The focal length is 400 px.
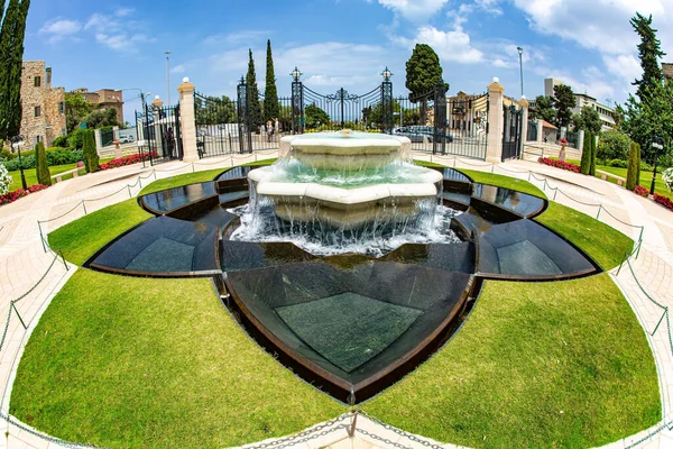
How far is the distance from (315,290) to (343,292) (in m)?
0.42

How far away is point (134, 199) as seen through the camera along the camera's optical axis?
38.6ft

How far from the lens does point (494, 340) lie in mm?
4945

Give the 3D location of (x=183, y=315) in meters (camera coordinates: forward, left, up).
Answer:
(5.44, 2.06, -1.23)

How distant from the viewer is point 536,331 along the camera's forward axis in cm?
516

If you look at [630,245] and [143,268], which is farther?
[630,245]

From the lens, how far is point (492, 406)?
13.2 ft

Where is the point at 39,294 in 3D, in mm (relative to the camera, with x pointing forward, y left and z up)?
(6500, 4764, -1126)

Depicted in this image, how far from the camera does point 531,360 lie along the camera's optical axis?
15.4ft

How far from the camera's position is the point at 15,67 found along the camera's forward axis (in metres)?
23.2

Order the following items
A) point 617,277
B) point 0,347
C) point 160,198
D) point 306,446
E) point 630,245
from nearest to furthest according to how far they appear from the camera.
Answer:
point 306,446 → point 0,347 → point 617,277 → point 630,245 → point 160,198

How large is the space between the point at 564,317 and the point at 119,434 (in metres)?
5.45

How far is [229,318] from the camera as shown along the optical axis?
5.36 meters

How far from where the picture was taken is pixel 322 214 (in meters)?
8.41

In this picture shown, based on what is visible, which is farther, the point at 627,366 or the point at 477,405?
the point at 627,366

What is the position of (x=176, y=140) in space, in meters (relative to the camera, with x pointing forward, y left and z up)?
(21.83, 8.62, 4.51)

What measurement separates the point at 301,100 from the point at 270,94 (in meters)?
23.0

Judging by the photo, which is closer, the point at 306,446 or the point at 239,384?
the point at 306,446

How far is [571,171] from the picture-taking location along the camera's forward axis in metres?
18.9

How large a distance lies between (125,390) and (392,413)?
2.80 m

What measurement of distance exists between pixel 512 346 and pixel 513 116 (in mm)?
19936

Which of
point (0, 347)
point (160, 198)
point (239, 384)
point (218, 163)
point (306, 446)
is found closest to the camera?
point (306, 446)

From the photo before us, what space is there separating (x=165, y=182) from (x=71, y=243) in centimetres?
632
